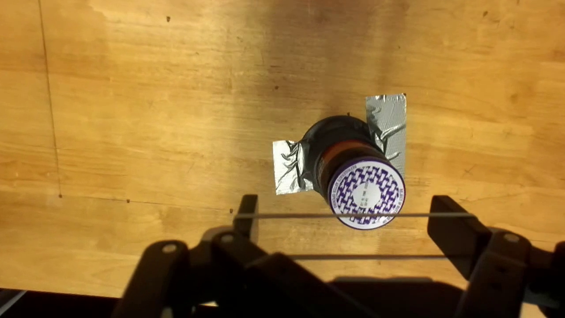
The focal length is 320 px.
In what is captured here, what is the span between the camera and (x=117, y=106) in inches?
15.31

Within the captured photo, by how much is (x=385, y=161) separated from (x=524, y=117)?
0.252m

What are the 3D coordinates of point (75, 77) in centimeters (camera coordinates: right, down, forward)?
(-24.4, -9.8, 38.0)

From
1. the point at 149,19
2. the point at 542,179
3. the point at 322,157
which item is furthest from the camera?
the point at 542,179

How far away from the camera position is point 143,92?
0.384 meters

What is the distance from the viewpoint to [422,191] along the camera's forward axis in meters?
0.419

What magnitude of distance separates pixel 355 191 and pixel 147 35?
0.289 m

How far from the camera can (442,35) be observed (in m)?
0.368

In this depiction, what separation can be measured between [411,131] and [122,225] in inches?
15.44

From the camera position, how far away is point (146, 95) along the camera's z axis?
385 millimetres

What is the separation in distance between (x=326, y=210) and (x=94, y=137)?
1.003 feet

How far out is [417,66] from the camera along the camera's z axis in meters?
0.377

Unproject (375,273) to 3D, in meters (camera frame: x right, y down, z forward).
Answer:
(0.130, 0.160, 0.461)

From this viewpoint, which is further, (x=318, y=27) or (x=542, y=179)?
(x=542, y=179)

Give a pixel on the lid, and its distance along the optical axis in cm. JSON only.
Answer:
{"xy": [367, 194], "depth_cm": 26.9}

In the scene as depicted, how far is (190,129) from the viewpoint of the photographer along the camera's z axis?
1.301 ft

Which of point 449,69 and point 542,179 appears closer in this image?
point 449,69

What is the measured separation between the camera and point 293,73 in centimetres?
37.9

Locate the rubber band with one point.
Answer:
[309, 216]
